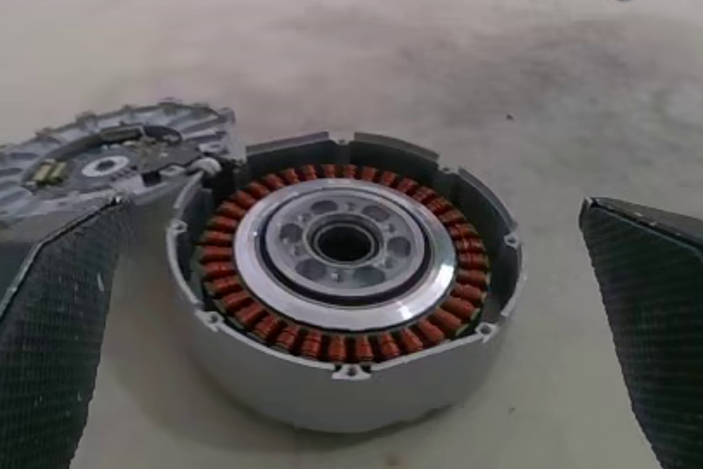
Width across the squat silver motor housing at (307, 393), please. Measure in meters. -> 0.087 meters
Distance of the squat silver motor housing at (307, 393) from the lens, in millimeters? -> 147 millimeters
